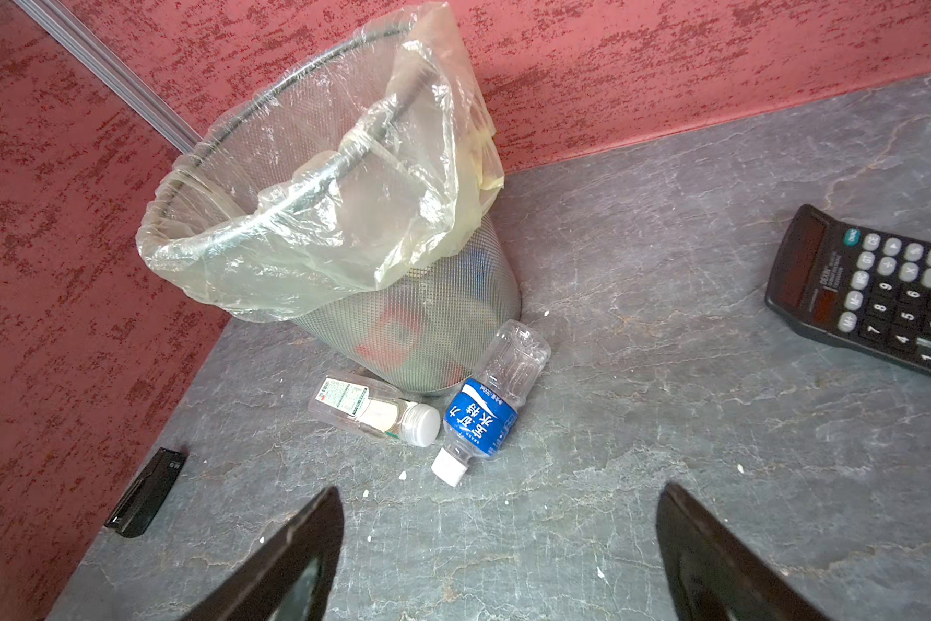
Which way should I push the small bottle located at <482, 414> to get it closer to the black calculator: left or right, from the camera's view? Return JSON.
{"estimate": "right"}
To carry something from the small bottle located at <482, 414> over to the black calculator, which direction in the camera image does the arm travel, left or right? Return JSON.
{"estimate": "right"}
